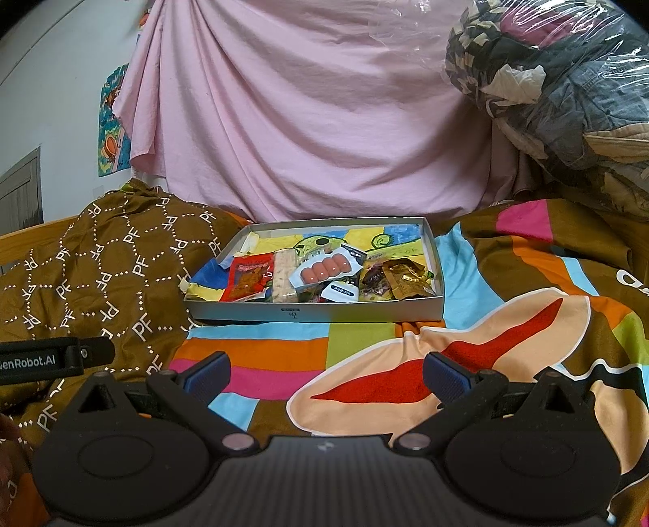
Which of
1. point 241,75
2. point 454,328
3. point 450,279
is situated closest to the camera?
point 454,328

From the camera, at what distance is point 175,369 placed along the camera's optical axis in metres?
0.320

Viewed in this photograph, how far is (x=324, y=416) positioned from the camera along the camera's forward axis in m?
0.265

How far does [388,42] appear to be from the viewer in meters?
0.470

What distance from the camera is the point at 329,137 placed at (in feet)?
1.852

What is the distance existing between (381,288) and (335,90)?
44.8cm

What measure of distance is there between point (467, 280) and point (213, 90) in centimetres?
66.6

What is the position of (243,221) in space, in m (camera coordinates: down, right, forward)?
(-0.125, -0.172, 0.590)

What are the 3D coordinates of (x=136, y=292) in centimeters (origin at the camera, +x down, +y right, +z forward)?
(1.5, -28.7, 38.5)

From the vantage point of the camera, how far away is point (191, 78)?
527mm

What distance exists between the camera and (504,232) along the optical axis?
37.6 centimetres

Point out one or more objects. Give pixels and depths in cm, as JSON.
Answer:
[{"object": "red packet", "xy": [248, 279], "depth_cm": 44.8}, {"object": "sausage pack", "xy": [326, 270], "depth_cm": 37.1}, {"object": "striped bedcover", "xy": [506, 324], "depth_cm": 27.7}, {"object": "pink sheet", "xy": [304, 121], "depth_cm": 56.4}, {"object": "grey box", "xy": [312, 314], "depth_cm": 35.3}, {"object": "gold packet", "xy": [407, 279], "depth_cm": 34.8}]

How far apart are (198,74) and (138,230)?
401 mm

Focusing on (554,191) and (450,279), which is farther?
(554,191)

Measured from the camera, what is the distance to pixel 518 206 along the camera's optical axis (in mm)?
389

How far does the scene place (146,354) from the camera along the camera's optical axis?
1.013 ft

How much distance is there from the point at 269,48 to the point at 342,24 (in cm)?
17.5

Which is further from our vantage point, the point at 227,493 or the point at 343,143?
the point at 343,143
